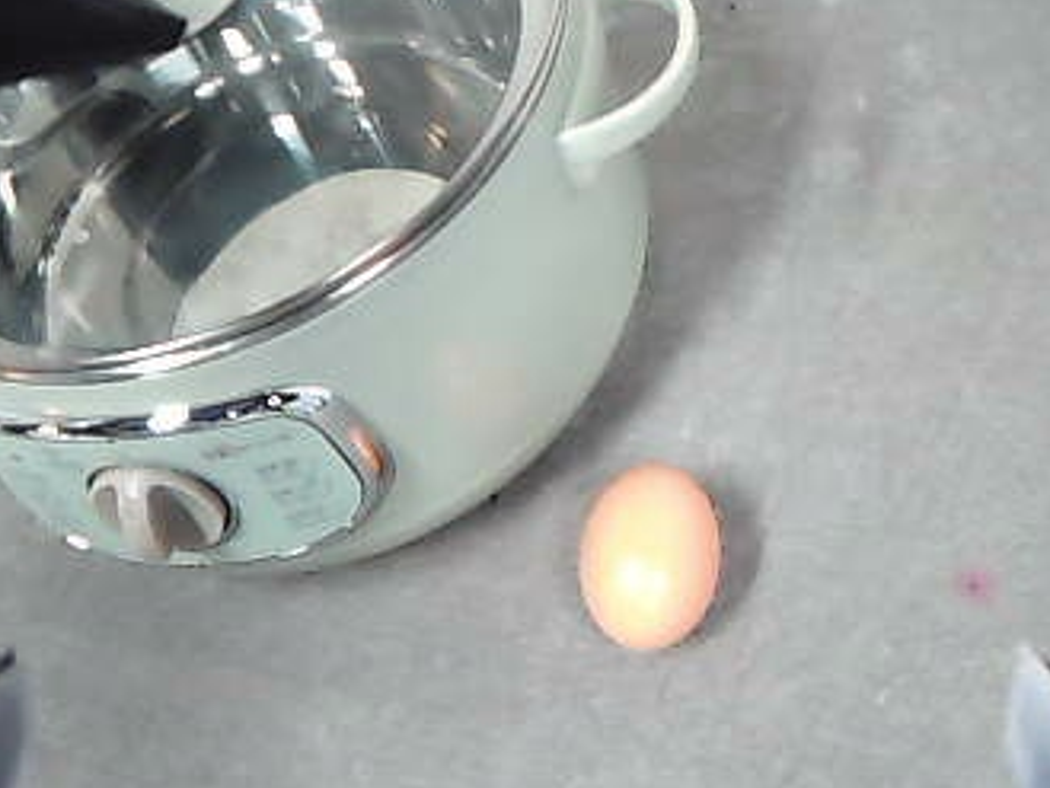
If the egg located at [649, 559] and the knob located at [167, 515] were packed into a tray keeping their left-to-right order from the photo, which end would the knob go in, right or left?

Left.

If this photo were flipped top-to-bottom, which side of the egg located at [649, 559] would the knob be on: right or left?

Left.

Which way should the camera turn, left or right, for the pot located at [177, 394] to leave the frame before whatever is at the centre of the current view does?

Right.

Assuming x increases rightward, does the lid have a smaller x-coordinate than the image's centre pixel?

Yes.

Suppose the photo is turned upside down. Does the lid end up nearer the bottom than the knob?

Yes.

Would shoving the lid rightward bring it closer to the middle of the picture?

Yes.

